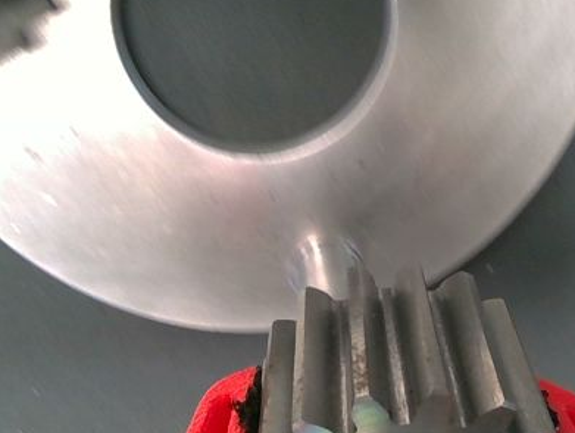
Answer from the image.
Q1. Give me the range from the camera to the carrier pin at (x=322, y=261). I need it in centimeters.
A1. The camera is 12.4 centimeters from the carrier pin at (x=322, y=261).

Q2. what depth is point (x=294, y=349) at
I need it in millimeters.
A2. Estimated at 83 millimeters.

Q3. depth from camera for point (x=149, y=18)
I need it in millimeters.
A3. The camera is 111 millimeters from point (x=149, y=18).

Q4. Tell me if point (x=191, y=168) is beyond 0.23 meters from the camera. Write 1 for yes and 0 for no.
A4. 0

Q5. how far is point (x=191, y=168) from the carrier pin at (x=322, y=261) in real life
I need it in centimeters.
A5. 3.4 centimeters or so.

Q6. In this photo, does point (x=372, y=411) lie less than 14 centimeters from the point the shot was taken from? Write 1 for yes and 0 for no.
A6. 1

